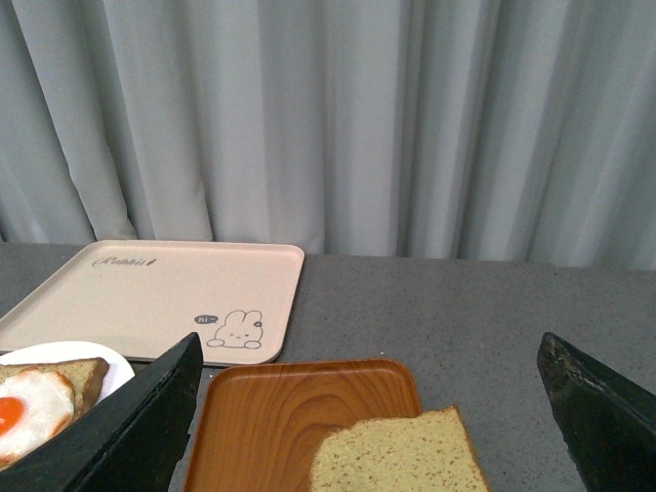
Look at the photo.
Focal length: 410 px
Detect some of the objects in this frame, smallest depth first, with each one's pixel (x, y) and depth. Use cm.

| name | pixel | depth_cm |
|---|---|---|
| bread slice | [429, 451] | 34.7 |
| fried egg | [35, 405] | 36.7 |
| bread slice | [86, 376] | 39.5 |
| brown wooden tray | [261, 428] | 40.0 |
| white plate | [120, 371] | 42.2 |
| gray curtain | [473, 129] | 58.8 |

